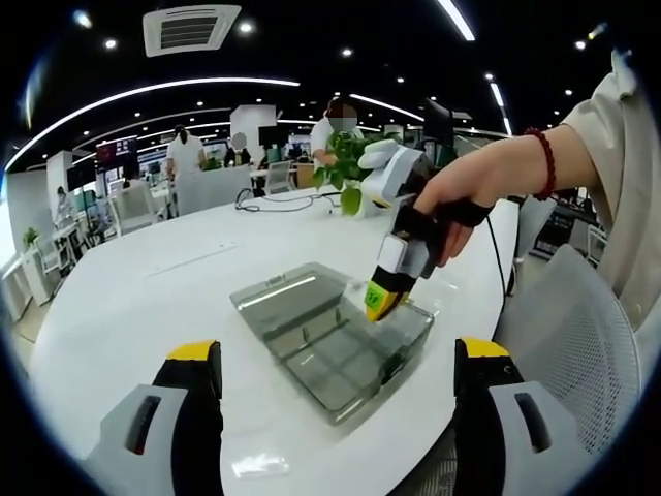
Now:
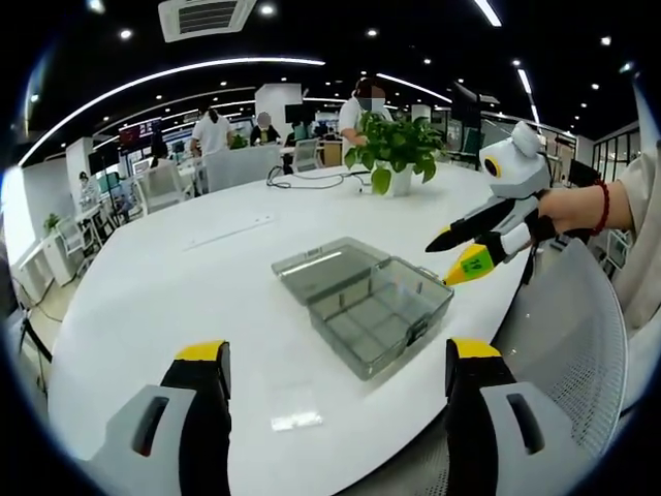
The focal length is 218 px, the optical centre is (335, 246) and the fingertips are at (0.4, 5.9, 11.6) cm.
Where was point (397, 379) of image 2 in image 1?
[372, 422]
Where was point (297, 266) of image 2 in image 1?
[259, 296]
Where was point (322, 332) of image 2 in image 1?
[283, 372]
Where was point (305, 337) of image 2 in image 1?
[264, 377]
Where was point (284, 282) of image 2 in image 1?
[242, 315]
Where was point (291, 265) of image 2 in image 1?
[252, 295]
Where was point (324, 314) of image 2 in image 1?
[283, 352]
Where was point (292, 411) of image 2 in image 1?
[254, 458]
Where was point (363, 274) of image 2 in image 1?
[330, 303]
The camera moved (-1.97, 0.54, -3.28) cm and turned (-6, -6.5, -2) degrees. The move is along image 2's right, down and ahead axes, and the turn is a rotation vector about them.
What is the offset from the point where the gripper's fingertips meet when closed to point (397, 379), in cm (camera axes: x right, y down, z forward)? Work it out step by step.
In image 1: (372, 422)
Lens distortion: too large to triangulate
Depth by eye ≈ 19.8 cm
Right of the camera ≈ 6.7 cm
Down from the camera ≈ 14.4 cm
From the fingertips = (right, down, depth) − fingertips = (6.7, 14.4, 19.8) − (0.4, 5.9, 11.6) = (6.3, 8.5, 8.2) cm
Between the fingers? no
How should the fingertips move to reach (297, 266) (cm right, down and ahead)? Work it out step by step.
In image 1: (259, 296)
Lens distortion: too large to triangulate
Depth by eye ≈ 34.7 cm
Right of the camera = (x − centre x) × depth ÷ focal length = (297 − 335) × 34.7 ÷ 218 = -6.0 cm
Down from the camera = (y − centre y) × depth ÷ focal length = (266 − 246) × 34.7 ÷ 218 = 3.2 cm
From the fingertips = (right, down, depth) − fingertips = (-6.0, 3.2, 34.7) − (0.4, 5.9, 11.6) = (-6.4, -2.7, 23.1) cm
Between the fingers? no
